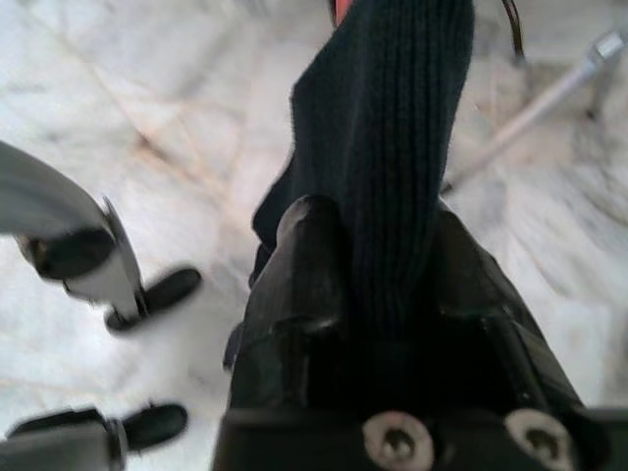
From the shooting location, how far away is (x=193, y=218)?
33.14 inches

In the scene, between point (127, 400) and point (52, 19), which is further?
point (52, 19)

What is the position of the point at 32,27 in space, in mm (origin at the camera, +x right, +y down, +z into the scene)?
(-738, -528, 1028)

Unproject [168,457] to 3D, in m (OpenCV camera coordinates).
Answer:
(-0.252, 0.393, 0.672)

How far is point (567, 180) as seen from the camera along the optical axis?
899mm

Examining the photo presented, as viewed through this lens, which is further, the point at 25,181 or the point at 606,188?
the point at 606,188

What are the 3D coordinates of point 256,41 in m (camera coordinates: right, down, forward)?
(-0.151, -0.486, 1.014)

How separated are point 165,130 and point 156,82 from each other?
0.144 meters

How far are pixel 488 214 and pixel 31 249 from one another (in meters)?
0.820

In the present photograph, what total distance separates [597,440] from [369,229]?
4.4 centimetres

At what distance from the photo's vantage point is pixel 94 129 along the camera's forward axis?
920mm

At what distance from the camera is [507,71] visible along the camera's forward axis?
3.227 feet

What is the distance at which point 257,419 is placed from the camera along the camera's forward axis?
61 millimetres

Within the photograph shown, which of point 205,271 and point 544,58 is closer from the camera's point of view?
point 205,271

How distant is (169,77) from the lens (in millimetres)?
975

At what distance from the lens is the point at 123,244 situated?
0.473 metres

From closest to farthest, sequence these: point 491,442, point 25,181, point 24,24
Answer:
point 491,442, point 25,181, point 24,24

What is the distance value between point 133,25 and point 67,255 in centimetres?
88.0

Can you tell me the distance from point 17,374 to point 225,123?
25.59 inches

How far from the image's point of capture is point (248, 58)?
39.15 inches

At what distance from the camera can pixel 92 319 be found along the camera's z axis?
2.458ft

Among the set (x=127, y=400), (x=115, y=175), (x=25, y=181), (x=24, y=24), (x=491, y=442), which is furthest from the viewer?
(x=24, y=24)

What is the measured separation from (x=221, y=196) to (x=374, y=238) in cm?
83.2
